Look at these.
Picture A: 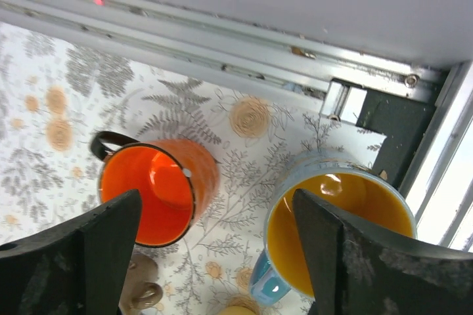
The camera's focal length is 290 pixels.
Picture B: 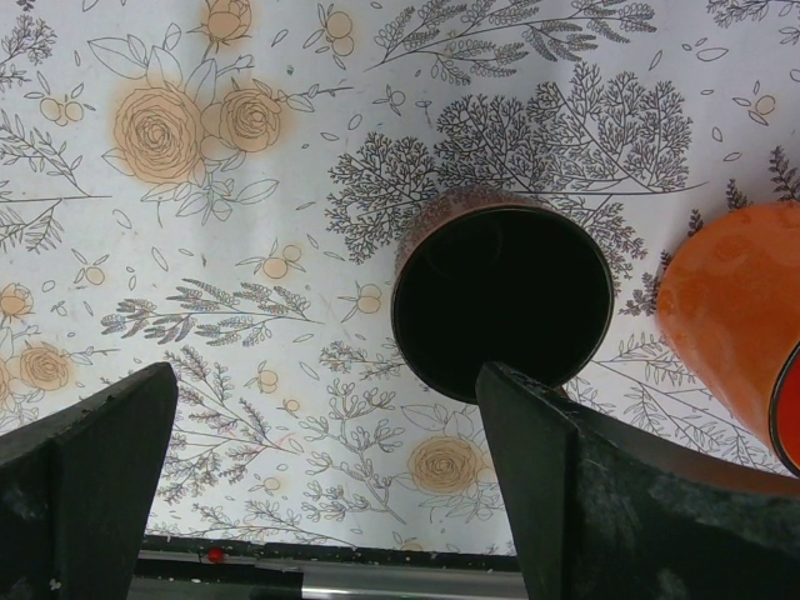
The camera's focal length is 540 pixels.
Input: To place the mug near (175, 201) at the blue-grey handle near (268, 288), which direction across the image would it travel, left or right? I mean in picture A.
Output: right
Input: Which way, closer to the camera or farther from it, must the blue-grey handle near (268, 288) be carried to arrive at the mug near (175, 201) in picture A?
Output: farther
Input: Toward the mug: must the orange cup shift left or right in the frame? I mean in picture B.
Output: left
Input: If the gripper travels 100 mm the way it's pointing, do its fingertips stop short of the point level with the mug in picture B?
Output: no
